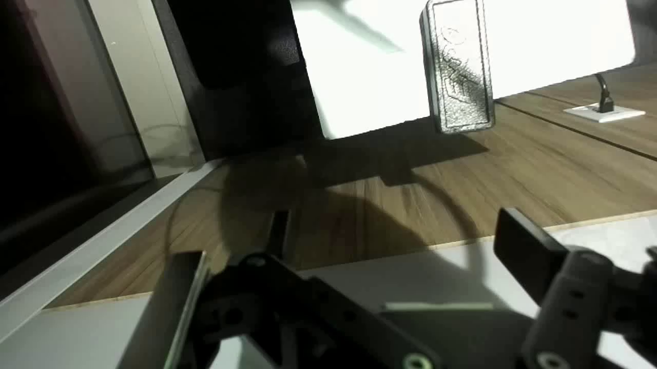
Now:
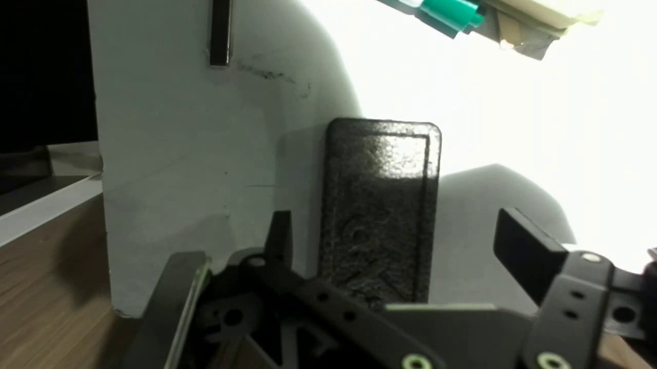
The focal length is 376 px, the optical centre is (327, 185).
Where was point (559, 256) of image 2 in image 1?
on the gripper
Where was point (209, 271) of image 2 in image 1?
on the gripper
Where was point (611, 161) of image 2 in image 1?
out of view
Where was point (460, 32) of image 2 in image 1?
out of view
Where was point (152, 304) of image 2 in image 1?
on the gripper
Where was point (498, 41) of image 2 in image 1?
out of view
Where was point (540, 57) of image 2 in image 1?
out of view
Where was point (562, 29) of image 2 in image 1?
out of view
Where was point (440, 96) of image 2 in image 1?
out of view
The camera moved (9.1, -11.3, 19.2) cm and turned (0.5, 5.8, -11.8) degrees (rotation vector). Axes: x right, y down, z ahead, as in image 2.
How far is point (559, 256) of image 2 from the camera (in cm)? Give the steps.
In image 1: it moves with the camera, so can't triangulate
Depth by eye ≈ 12.3 cm
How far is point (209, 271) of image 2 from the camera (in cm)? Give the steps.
In image 1: it moves with the camera, so can't triangulate
Depth by eye ≈ 10.8 cm
